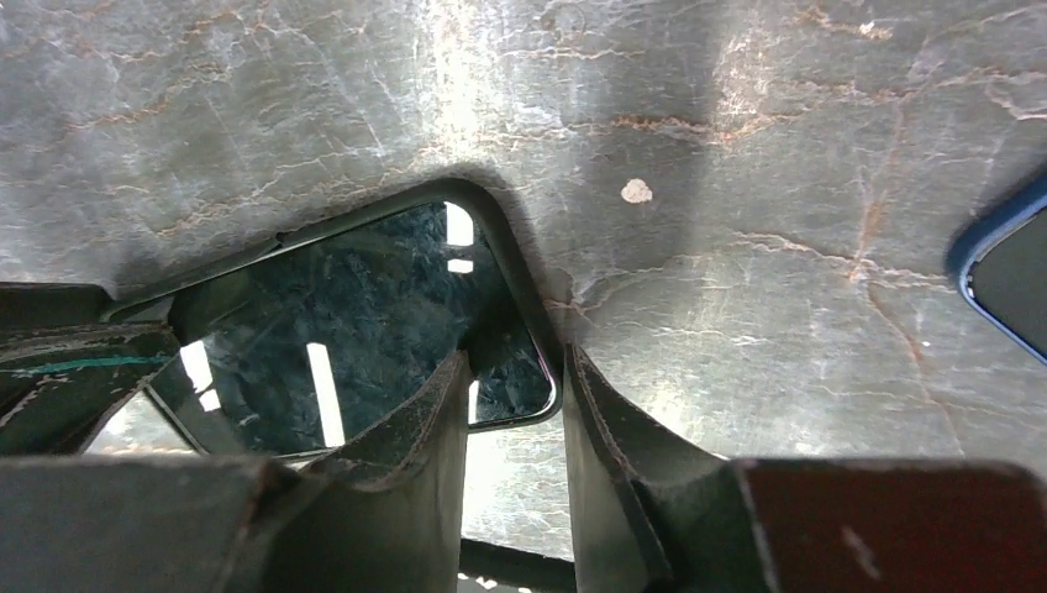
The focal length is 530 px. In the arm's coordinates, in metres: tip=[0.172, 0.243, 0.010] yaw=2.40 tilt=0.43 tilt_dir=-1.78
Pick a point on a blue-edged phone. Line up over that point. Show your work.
Blue-edged phone: at (998, 256)
Where the gripper would land: (521, 340)
Gap right in the image ≈ 0.106 m
Gap up in the image ≈ 0.041 m
Image right, in the arm's axes = (cos(yaw), sin(yaw)) = (cos(2.40), sin(2.40)) = (-0.737, 0.675)
Image up, in the arm's axes = (-sin(yaw), cos(yaw)) = (-0.675, -0.737)
Move = gap right * image right + gap up * image up = 0.106 * (-0.737, 0.675) + 0.041 * (-0.675, -0.737) = (-0.106, 0.041) m
New position = tip + move = (0.172, 0.243) + (-0.106, 0.041) = (0.066, 0.284) m
Distance to move = sqrt((-0.106)^2 + 0.041^2) = 0.114 m
Lined up before the move (within 0.02 m)? 0.114 >= 0.02, so no
